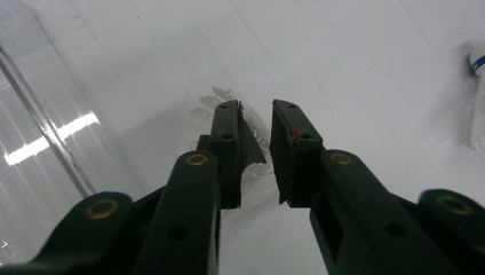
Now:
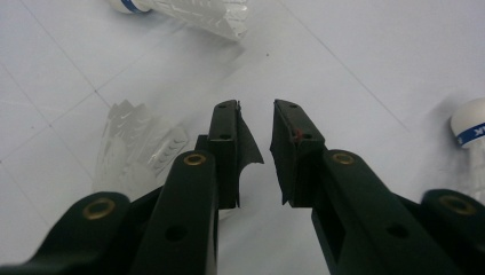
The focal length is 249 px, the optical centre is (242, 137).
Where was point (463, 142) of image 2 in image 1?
[476, 68]
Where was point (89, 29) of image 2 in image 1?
out of view
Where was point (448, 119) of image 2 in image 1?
[468, 55]
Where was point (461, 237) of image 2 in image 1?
on the gripper
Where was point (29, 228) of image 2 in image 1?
[158, 71]
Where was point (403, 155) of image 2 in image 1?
[432, 73]
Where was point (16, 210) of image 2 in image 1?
[148, 56]
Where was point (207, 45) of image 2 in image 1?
out of view
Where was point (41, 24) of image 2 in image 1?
out of view
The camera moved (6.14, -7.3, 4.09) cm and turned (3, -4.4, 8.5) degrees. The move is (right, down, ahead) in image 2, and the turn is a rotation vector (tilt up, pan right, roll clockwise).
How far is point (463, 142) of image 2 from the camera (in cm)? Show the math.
Match in image 1: (476, 68)
Lens distortion: small
Corrected for the turn = (476, 68) rotated by (-3, 4.4, -8.5) degrees = (497, 40)
Shift in y = 40 − 142 = -102 px
Pixels from centre = 40 − 137 = -97 px
Depth = (focal length × move down − pixels from centre × move ahead) ÷ shift = (249 × (-7.3) − (-97) × 4.09) ÷ (-102) = (-1817.7 − (-396.73)) ÷ (-102) = -1420.97 ÷ (-102) = 13.9 cm
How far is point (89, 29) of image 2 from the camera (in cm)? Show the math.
Match in image 1: out of view, so can't triangulate
Estimated depth ≈ 14.8 cm
